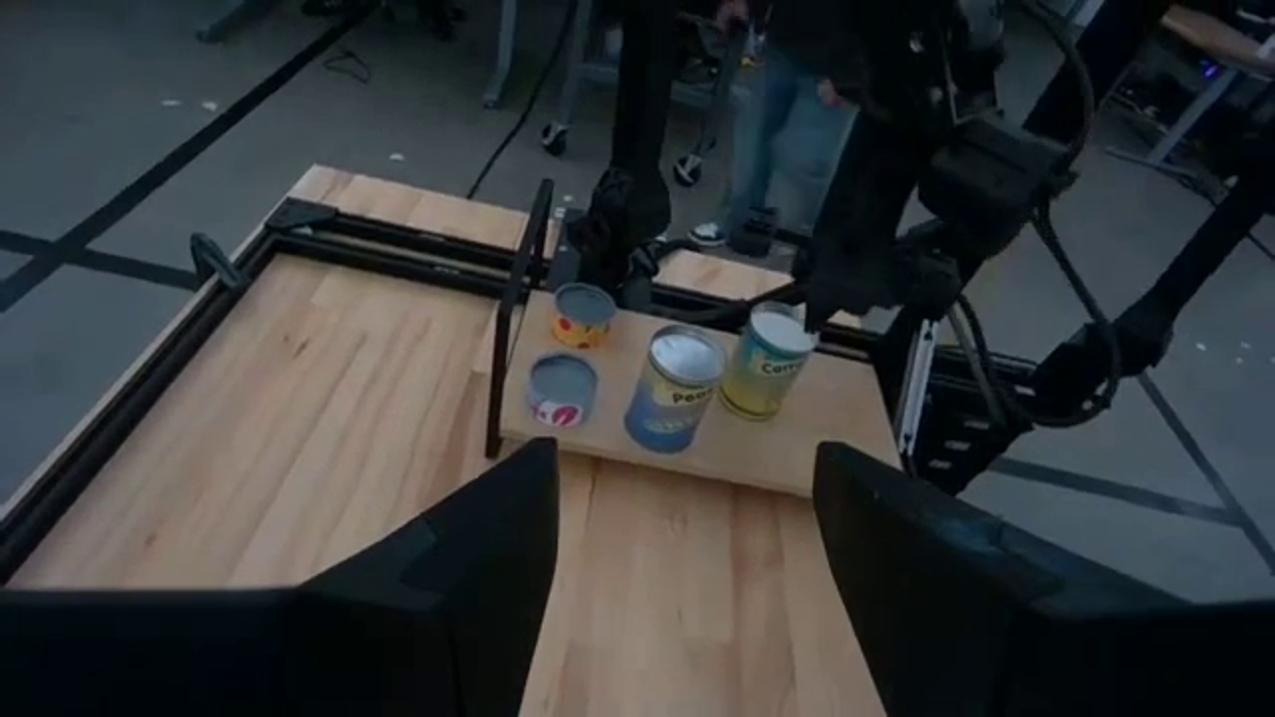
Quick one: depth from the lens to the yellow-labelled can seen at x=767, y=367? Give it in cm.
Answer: Estimated at 60.2 centimeters.
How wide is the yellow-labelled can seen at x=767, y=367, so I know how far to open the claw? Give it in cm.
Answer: About 5.9 centimeters across.
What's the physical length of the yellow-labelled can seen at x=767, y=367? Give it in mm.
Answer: About 115 millimeters.
